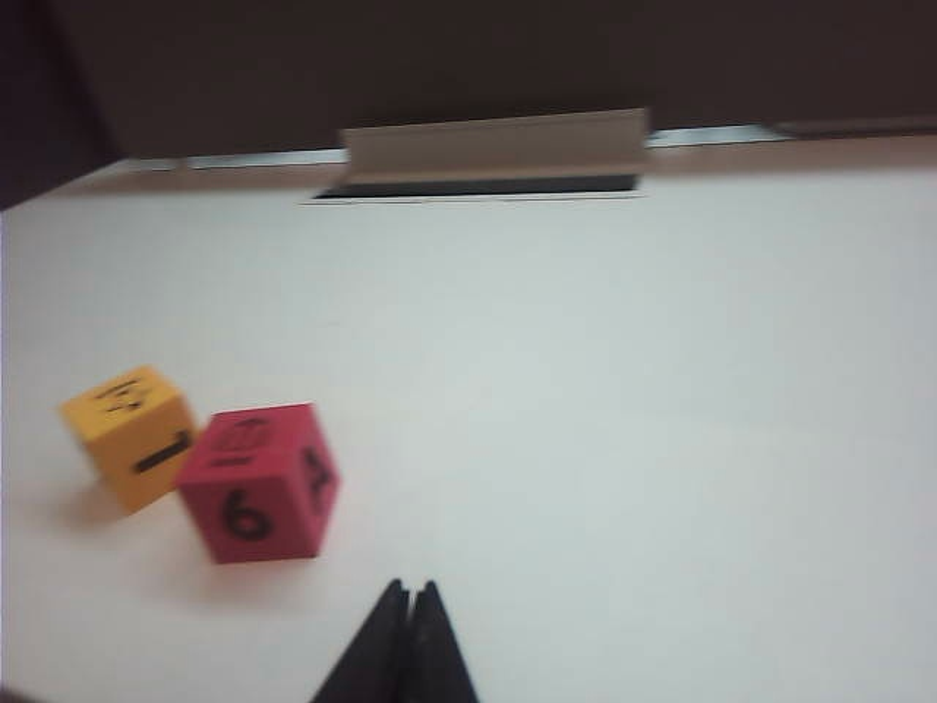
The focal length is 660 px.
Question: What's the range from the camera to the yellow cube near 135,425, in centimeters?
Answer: Around 33.5 centimeters.

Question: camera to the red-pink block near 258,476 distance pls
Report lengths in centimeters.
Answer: 27.8 centimeters.

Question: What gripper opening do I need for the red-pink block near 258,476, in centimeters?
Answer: Close to 7.6 centimeters.

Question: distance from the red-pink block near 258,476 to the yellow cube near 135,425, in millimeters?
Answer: That's roughly 100 millimeters.

